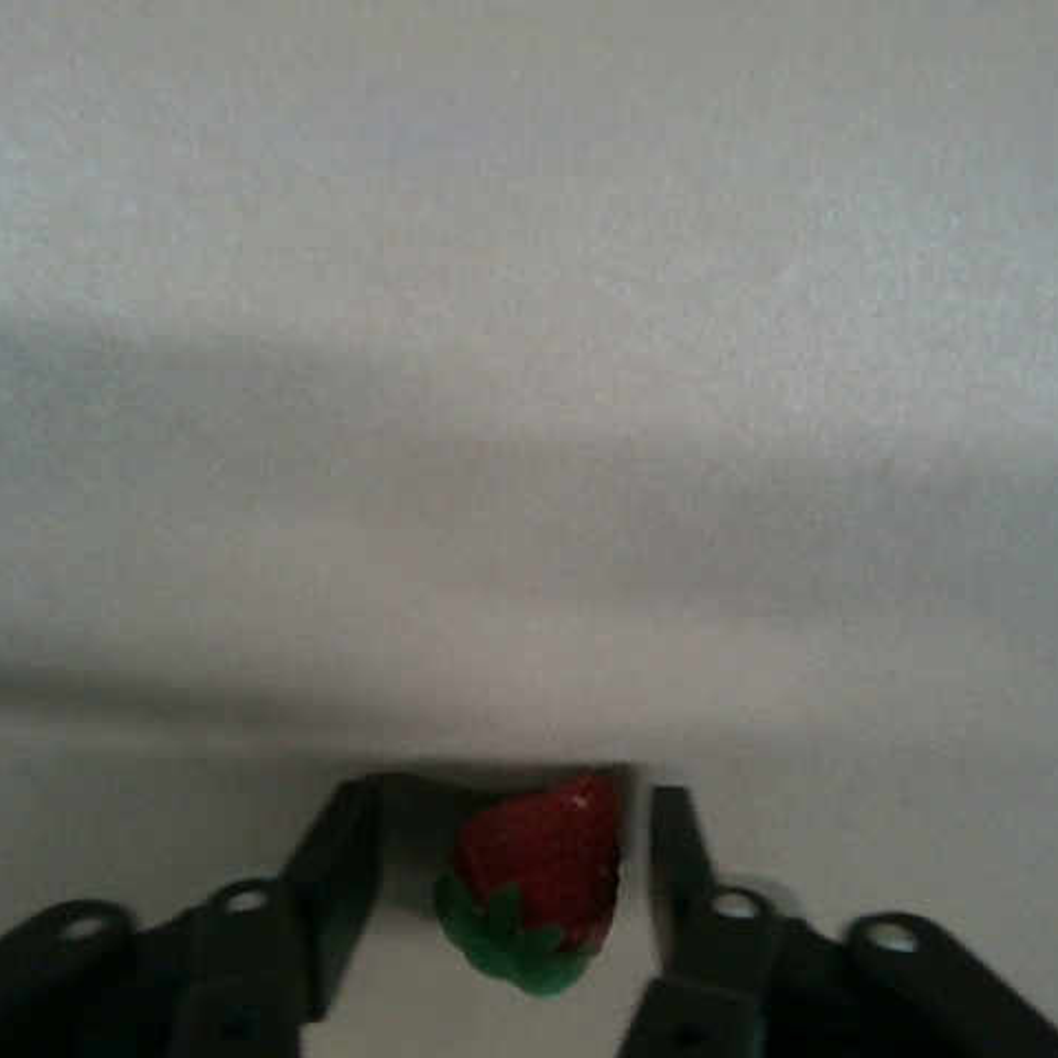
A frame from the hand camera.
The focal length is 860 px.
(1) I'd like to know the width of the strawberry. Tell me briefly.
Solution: Maybe 29mm.
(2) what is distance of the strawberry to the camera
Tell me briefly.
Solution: Roughly 137mm.
